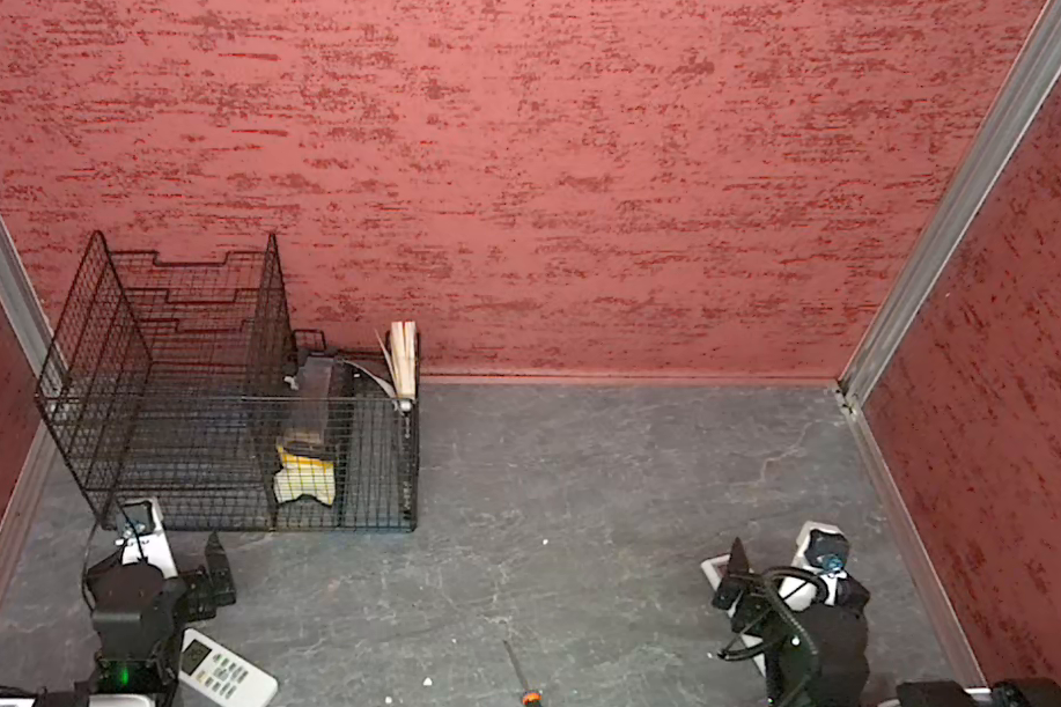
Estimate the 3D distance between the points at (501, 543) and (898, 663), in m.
0.476
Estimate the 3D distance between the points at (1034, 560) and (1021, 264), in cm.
33.4
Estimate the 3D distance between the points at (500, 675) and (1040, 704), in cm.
53.2
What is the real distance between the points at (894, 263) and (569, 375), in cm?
45.4
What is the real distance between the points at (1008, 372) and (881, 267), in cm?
22.9
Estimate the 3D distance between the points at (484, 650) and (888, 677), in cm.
45.7
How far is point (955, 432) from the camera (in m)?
1.060
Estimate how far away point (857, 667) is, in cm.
69.3
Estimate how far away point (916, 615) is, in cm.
100.1
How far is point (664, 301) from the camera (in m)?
1.161
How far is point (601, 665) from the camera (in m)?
0.955
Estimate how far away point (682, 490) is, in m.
1.124
